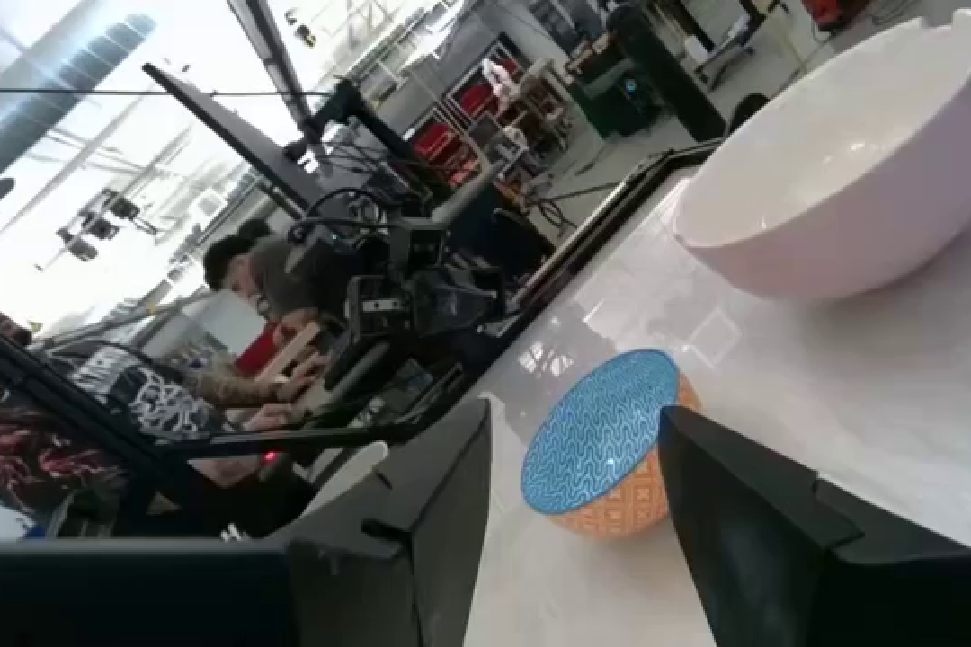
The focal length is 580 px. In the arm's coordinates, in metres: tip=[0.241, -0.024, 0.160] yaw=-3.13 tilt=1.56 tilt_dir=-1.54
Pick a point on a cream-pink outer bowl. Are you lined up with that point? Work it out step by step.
Cream-pink outer bowl: at (853, 225)
Going straight down, the gripper lands: below the picture
Offset right in the picture ~ 0.106 m
Offset up in the picture ~ 0.185 m
Picture right, in the arm's axes = (cos(yaw), sin(yaw)) = (cos(-3.13), sin(-3.13)) = (-1.000, -0.012)
Picture up, in the arm's axes = (-sin(yaw), cos(yaw)) = (0.012, -1.000)
Move = offset right * picture right + offset up * picture up = 0.106 * (-1.000, -0.012) + 0.185 * (0.012, -1.000) = (-0.104, -0.186) m
Goal = tip + move = (0.241, -0.024) + (-0.104, -0.186) = (0.137, -0.210) m
Length of the move = sqrt((-0.104)**2 + (-0.186)**2) = 0.213 m
Lined up (within 0.02 m)? 0.213 >= 0.02, so no
